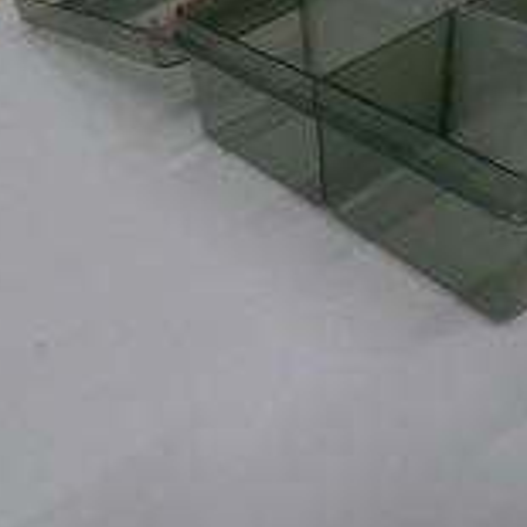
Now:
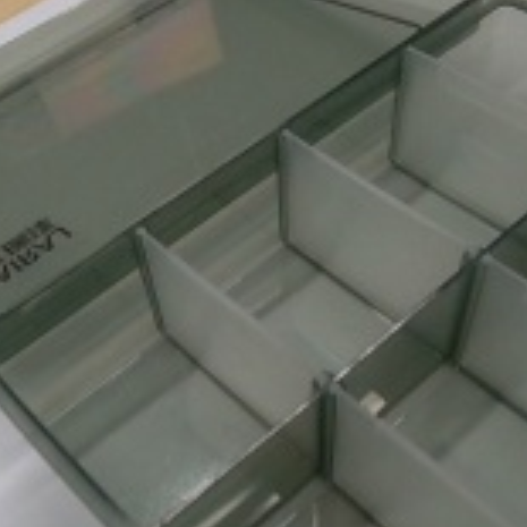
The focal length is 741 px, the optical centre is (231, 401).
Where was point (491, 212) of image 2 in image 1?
out of view
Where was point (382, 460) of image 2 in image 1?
[499, 66]
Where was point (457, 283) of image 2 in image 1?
out of view
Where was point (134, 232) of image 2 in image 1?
out of view
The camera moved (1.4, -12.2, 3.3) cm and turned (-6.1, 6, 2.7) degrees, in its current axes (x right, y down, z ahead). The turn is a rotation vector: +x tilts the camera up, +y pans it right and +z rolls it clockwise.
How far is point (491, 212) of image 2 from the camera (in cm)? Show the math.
Same point in image 1: out of view, so can't triangulate
Depth ≈ 22.3 cm
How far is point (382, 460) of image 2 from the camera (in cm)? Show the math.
Same point in image 1: (499, 66)
Lens distortion: small
Corrected for the turn = (499, 66) rotated by (6.1, -6, -2.7) degrees = (408, -33)
Shift in y = -33 - 460 = -493 px
Pixels from centre = -33 - 401 = -434 px
Depth = (focal length · move down - pixels from centre · move ahead) / shift = (741 · (-12.2) - (-434) · 3.3) / (-493) = (-9040.2 - (-1432.2)) / (-493) = -7608 / (-493) = 15.4 cm
